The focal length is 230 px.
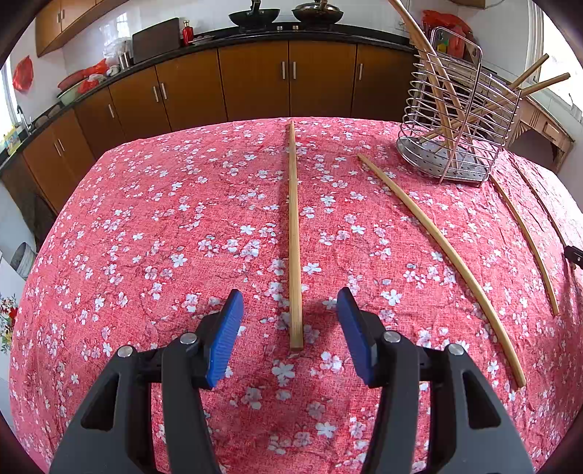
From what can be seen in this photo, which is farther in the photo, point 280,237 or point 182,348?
point 280,237

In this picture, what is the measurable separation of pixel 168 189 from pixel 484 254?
0.969 ft

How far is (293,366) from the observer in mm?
102

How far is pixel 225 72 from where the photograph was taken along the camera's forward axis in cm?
94.8

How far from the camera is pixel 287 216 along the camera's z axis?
168 millimetres

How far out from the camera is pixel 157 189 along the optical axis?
194 millimetres

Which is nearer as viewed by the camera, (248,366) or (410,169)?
(248,366)

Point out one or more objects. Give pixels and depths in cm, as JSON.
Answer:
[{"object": "rack", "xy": [456, 120], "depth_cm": 15.7}, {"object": "chopstick", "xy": [294, 234], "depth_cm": 15.1}]

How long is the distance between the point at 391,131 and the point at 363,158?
0.104 meters

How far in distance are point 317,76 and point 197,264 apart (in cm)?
127.5

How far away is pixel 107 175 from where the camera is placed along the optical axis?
217mm

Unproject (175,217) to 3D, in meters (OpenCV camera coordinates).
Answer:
(-0.096, -0.016, 0.169)

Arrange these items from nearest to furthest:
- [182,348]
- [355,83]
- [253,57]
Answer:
[182,348] → [253,57] → [355,83]

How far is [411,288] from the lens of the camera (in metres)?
0.128

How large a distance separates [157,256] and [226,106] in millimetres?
1270

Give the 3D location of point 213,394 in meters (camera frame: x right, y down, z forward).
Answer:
(-0.040, 0.081, 0.091)

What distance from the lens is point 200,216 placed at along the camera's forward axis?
169mm

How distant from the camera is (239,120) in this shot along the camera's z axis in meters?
1.197
